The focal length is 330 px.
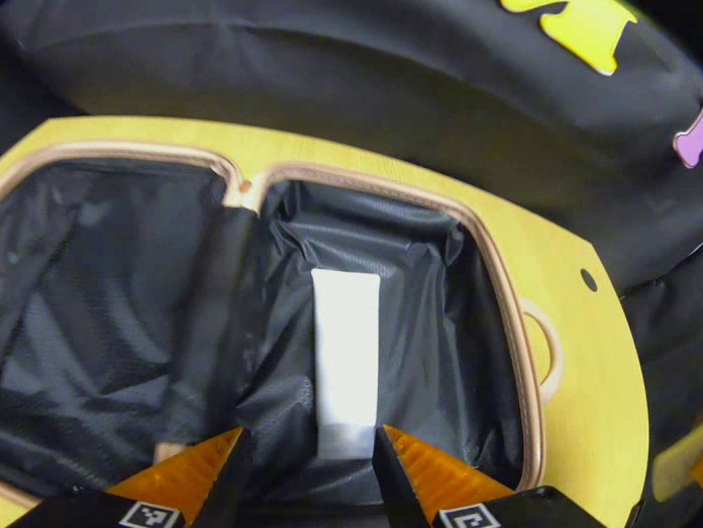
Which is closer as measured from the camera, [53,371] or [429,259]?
[53,371]

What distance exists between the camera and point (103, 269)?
16.4 centimetres

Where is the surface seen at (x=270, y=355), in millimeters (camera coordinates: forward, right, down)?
(207, -56, 71)

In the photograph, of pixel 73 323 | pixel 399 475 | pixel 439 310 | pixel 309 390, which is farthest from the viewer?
pixel 439 310

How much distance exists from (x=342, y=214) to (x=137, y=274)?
0.19 m

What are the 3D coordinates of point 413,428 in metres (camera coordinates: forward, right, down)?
(0.207, 0.050, 0.137)

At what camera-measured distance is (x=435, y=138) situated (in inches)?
16.06

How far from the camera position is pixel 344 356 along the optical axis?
212 mm

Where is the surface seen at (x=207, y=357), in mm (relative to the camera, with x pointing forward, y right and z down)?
(136, -69, 50)

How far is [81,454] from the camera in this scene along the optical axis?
0.293 ft

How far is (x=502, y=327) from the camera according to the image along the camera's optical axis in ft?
0.74

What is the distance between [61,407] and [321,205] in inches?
10.51

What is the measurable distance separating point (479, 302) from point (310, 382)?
15.8 centimetres

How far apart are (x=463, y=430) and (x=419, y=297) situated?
0.460ft

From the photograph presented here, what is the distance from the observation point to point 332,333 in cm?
22.5

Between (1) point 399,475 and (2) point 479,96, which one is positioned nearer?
(1) point 399,475

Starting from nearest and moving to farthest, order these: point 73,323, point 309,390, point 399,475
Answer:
1. point 399,475
2. point 73,323
3. point 309,390

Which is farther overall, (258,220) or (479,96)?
(479,96)

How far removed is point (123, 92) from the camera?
0.29 metres

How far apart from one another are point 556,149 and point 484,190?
154mm

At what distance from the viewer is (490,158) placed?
0.43m

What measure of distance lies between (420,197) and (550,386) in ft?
0.93

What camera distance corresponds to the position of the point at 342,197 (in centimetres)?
28.1
